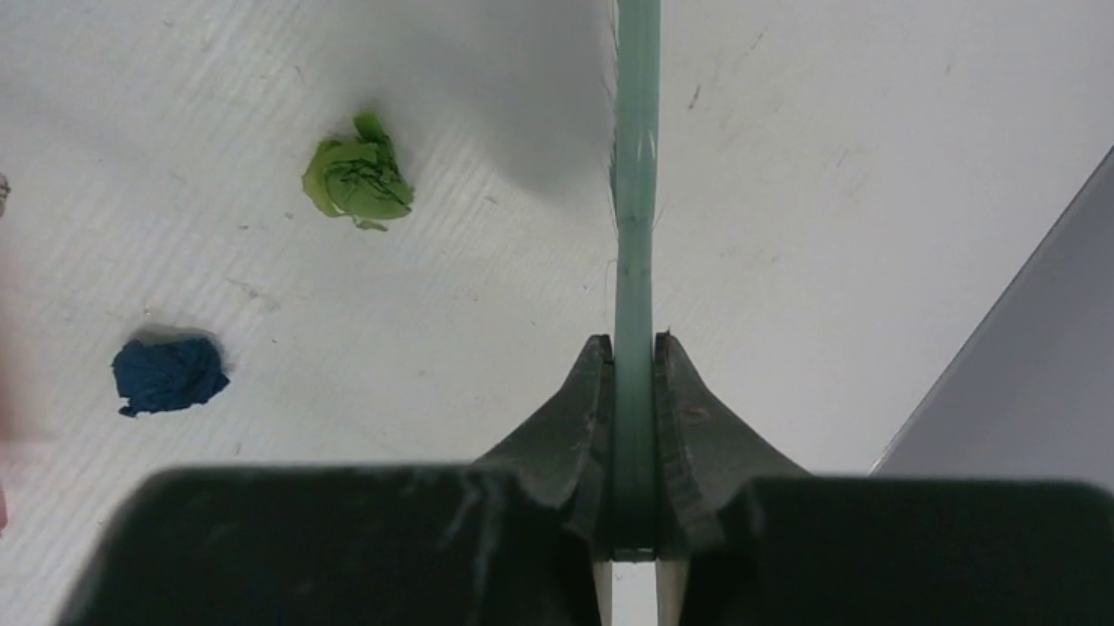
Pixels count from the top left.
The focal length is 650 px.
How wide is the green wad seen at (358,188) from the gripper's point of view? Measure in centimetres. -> 3.5 centimetres.
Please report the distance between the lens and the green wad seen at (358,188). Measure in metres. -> 0.244 metres.
